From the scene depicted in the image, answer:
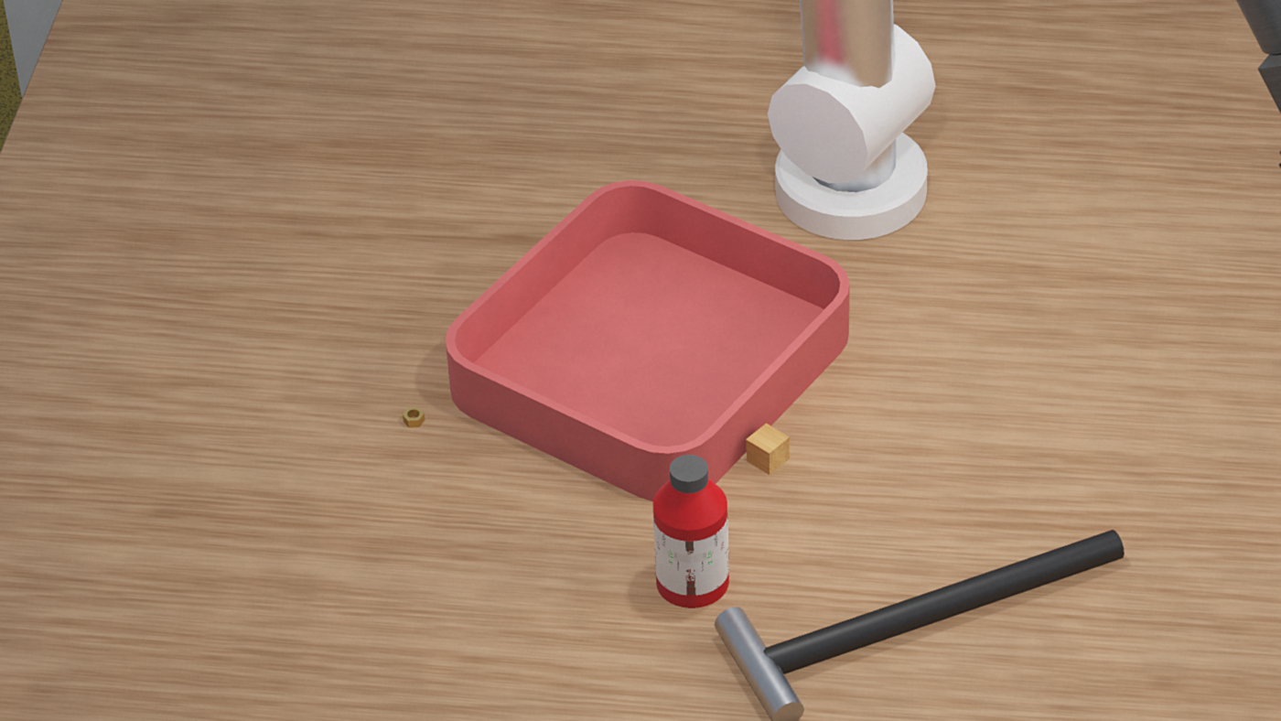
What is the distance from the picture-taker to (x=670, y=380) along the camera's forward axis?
3.041 m

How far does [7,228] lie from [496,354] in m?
0.484

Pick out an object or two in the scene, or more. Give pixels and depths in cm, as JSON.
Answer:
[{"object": "bin", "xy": [648, 336], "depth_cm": 308.3}, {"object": "nut", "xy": [414, 414], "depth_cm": 302.1}]

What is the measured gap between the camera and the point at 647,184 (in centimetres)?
314.9

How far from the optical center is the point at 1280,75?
109.14 inches

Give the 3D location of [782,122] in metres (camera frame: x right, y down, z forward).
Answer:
(0.124, -0.208, 3.130)

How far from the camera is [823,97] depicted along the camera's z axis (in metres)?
3.081

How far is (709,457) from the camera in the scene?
9.591 feet

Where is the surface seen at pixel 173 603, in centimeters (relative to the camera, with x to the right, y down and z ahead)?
(-37.5, 19.5, 287.2)

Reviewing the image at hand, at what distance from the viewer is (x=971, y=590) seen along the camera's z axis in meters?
2.820

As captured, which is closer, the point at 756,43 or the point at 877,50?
the point at 877,50

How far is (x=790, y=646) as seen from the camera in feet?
9.123

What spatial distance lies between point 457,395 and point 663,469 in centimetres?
21.2

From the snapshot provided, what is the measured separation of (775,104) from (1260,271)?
44.7 cm

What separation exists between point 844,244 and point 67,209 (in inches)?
27.68

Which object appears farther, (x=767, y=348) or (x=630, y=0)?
(x=630, y=0)

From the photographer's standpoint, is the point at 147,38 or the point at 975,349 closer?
the point at 975,349

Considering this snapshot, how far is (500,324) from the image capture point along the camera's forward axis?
3.078 metres
